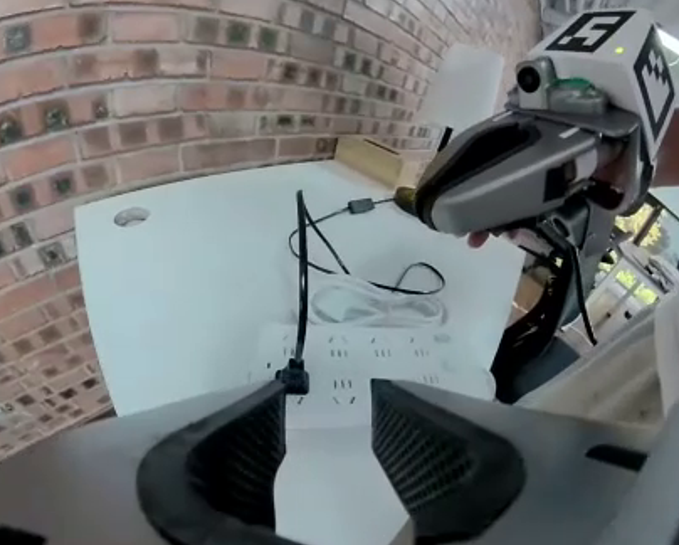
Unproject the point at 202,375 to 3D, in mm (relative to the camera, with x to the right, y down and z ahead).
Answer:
(-122, 95, 204)

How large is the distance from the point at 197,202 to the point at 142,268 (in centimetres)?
17.9

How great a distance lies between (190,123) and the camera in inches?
15.35

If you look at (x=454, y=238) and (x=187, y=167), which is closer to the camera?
(x=187, y=167)

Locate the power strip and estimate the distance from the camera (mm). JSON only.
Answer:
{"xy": [384, 354], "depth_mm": 250}

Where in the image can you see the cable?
(303, 278)

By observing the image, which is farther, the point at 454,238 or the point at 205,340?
the point at 454,238

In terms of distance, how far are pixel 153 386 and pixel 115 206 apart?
0.343m

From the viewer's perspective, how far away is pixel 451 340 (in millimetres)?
266

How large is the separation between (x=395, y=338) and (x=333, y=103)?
643mm

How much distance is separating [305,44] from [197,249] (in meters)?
0.506

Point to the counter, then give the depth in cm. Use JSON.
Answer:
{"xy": [190, 278], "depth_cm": 27.9}

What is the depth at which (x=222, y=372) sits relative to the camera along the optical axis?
8.33 inches

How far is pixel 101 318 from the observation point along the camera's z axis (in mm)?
205

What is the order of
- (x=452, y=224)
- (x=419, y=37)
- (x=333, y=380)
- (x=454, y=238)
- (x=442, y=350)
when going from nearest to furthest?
(x=452, y=224), (x=333, y=380), (x=442, y=350), (x=454, y=238), (x=419, y=37)

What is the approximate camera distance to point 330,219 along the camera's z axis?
46.0 cm

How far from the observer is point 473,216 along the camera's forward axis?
4.90 inches

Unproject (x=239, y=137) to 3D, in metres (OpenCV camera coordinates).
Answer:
(-0.215, -0.294, 0.486)

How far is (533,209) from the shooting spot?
0.117 metres

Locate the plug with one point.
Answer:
(289, 379)

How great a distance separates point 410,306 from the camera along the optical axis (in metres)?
0.320
